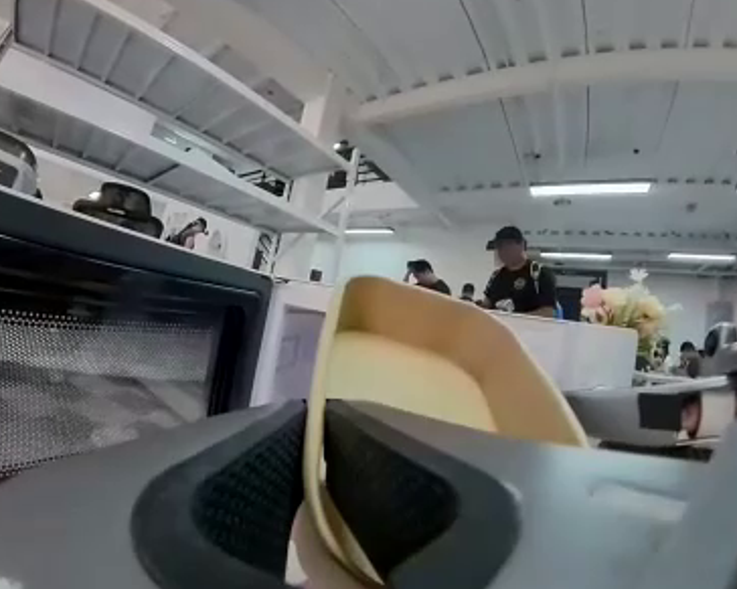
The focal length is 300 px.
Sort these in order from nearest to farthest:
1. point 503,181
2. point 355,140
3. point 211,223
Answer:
1. point 355,140
2. point 503,181
3. point 211,223

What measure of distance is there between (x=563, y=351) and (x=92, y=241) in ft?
1.37

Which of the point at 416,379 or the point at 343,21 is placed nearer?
the point at 416,379

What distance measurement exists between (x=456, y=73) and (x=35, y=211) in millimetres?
2717

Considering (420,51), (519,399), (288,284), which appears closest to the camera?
(519,399)

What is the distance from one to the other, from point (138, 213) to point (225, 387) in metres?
1.52

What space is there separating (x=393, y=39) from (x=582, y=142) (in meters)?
2.08

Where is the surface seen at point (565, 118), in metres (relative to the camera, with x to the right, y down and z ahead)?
(1.806, -1.486, 2.264)

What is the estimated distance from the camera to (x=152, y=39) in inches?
28.49

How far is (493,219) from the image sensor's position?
14.934 ft

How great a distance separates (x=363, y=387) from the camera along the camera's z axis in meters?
0.16

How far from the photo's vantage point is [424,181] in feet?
12.62

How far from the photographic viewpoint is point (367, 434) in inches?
3.49

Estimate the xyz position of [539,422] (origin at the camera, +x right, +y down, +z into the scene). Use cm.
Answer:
(8.9, 6.7, 14.9)

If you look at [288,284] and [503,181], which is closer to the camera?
[288,284]

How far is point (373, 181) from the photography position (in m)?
4.52

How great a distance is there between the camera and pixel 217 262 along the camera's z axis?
0.790 feet

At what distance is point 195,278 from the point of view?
0.22 meters

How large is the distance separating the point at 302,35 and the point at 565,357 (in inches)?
100.14

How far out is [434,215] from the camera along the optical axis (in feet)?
14.24

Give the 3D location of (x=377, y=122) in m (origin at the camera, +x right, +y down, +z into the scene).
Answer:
(0.120, -1.576, 2.557)

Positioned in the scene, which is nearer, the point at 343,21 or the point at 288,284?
the point at 288,284

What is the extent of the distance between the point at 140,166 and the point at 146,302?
130.9cm
